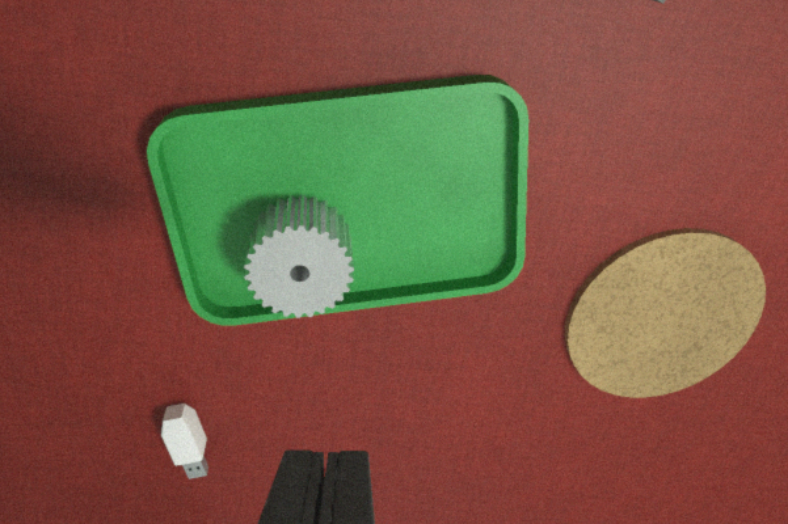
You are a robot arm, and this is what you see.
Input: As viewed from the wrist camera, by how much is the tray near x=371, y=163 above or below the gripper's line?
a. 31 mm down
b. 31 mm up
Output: b
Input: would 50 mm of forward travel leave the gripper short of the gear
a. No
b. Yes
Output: b
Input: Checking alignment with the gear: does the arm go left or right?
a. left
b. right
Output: a
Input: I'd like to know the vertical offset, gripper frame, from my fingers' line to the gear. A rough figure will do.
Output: 9 mm up
